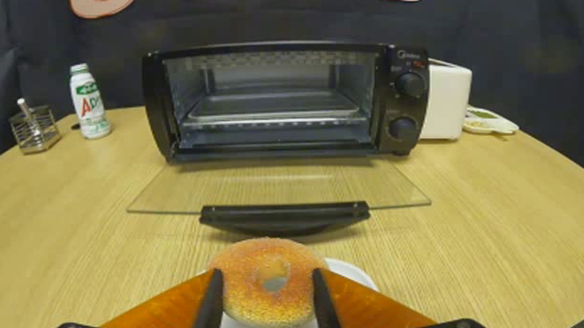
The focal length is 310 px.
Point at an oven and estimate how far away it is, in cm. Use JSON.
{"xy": [284, 99], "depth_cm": 48.6}
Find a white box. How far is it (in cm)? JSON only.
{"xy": [447, 99], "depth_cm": 42.1}
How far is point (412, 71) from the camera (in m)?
0.329
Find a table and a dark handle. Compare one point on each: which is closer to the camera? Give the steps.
Table: pixel (33, 222), depth ≈ 32.5 cm
Dark handle: pixel (284, 216), depth ≈ 26.2 cm
Compare the depths: 26.2 < 32.5
Closer: dark handle
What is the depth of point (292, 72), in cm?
55.9
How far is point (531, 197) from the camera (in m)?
0.291
